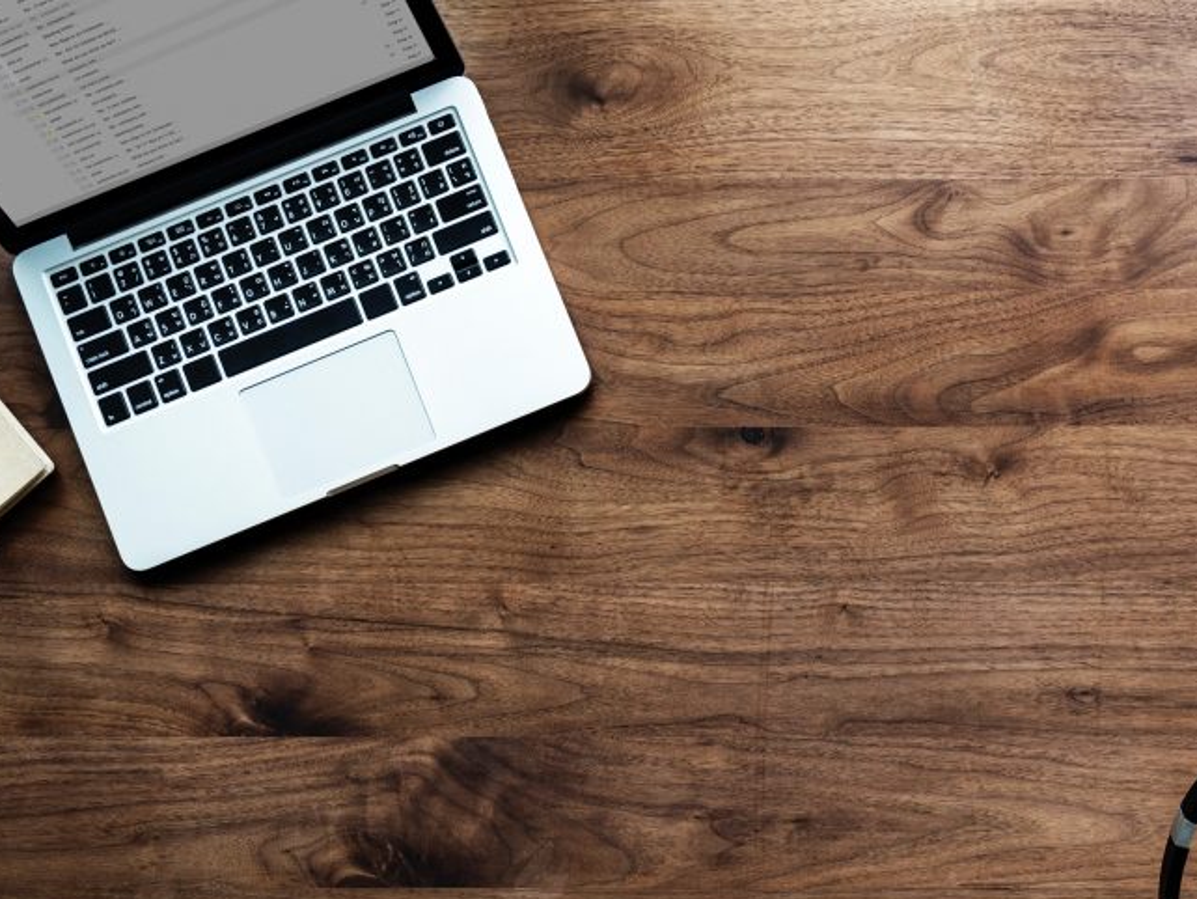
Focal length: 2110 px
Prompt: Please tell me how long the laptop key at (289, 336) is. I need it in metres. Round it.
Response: 0.09

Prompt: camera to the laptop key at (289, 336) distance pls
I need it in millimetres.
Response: 1333

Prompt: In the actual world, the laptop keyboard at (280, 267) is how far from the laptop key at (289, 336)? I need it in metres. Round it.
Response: 0.04

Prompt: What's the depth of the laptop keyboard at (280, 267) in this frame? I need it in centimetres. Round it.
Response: 134

